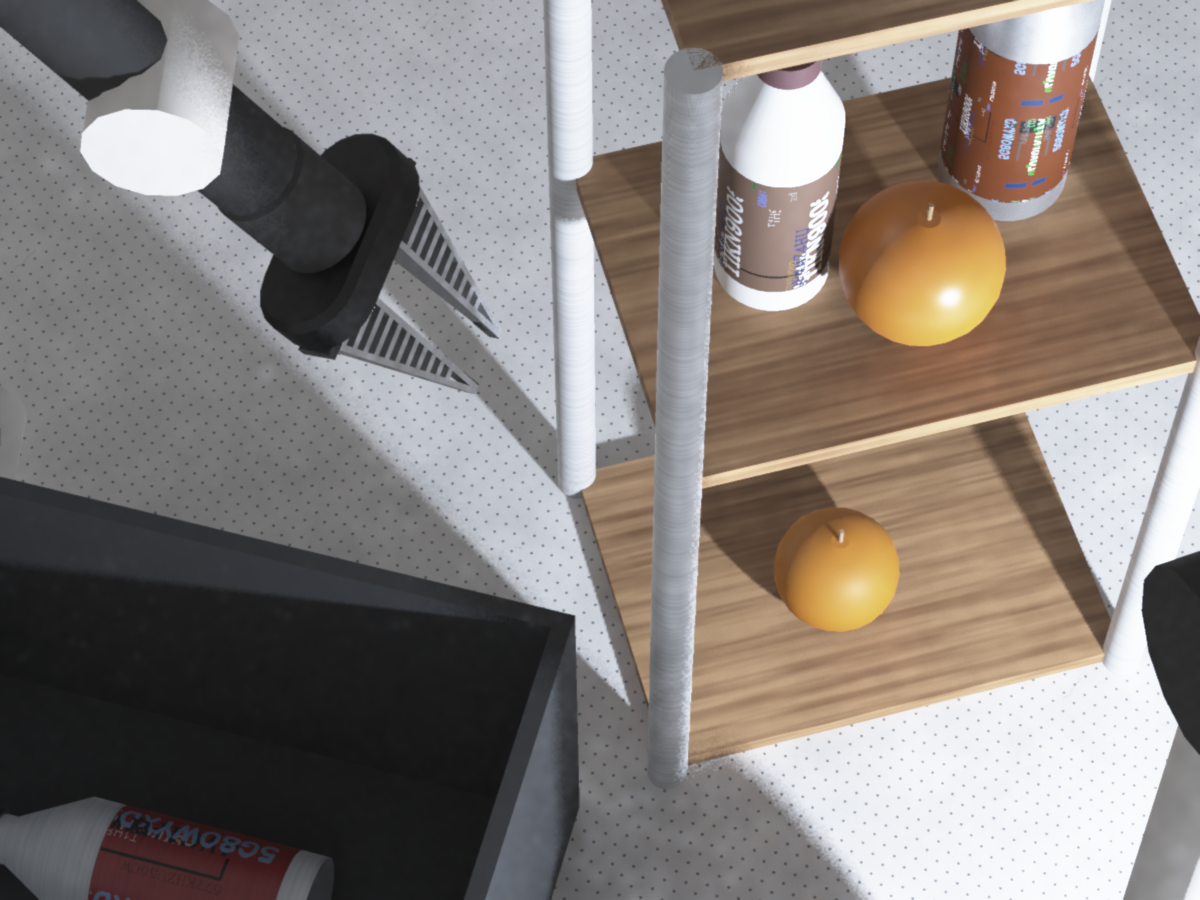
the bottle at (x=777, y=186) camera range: 1.3 m.
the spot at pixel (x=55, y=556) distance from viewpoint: 1.5 m.
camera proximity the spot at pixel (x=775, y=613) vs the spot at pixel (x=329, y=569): The spot at pixel (x=329, y=569).
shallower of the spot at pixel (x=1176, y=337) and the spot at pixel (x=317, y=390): The spot at pixel (x=1176, y=337).
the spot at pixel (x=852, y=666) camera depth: 1.6 m.
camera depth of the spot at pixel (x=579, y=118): 1.4 m.
